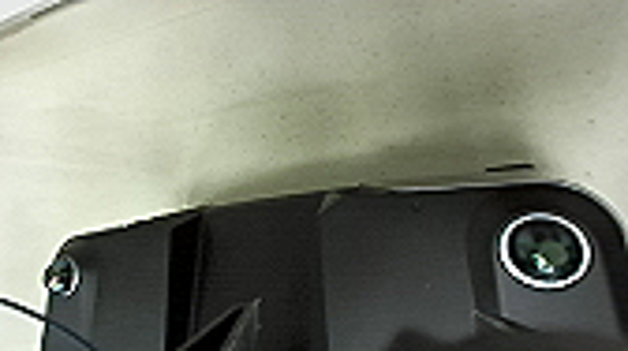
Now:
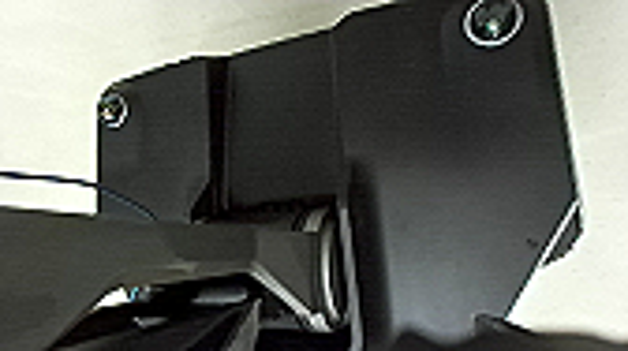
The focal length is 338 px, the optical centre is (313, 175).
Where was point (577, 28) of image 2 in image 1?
out of view
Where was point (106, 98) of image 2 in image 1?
[58, 262]
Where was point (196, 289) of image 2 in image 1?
out of view
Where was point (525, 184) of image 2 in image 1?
out of view
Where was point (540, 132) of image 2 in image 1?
out of view
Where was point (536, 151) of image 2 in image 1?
out of view
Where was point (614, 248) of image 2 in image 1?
out of view
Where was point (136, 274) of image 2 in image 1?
out of view
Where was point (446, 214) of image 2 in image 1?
out of view
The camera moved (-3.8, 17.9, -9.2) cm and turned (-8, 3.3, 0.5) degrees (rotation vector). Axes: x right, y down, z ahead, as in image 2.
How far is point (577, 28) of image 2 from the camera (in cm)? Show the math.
Same point in image 1: out of view, so can't triangulate
Depth by eye ~ 54.5 cm
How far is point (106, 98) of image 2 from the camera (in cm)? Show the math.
Same point in image 1: (58, 262)
Lens distortion: small
With the camera's turn undone = (58, 262) rotated by (8, -3.3, -0.5) degrees = (34, 218)
Parallax in y = 218 - 98 = 120 px
Pixels from centre = 218 - 175 = 43 px
Depth = (focal length * move down - pixels from centre * move ahead) / parallax = (338 * 17.9 - 43 * (-9.2)) / 120 = (6050.2 - (-395.6)) / 120 = 6445.8 / 120 = 53.7 cm
